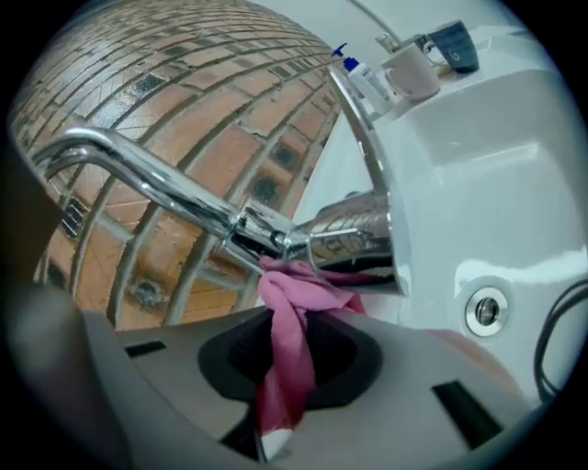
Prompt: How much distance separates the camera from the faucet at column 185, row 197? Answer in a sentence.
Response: It's 61 millimeters away.

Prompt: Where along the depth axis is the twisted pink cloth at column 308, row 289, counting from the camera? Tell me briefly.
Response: About 90 millimeters from the camera.

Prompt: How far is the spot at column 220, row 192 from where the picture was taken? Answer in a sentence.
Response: The camera is 137 millimeters from the spot at column 220, row 192.

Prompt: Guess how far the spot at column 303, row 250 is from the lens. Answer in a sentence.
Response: It's roughly 87 millimeters from the lens.

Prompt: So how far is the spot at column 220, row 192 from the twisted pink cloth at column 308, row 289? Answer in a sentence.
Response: The distance is about 130 millimeters.

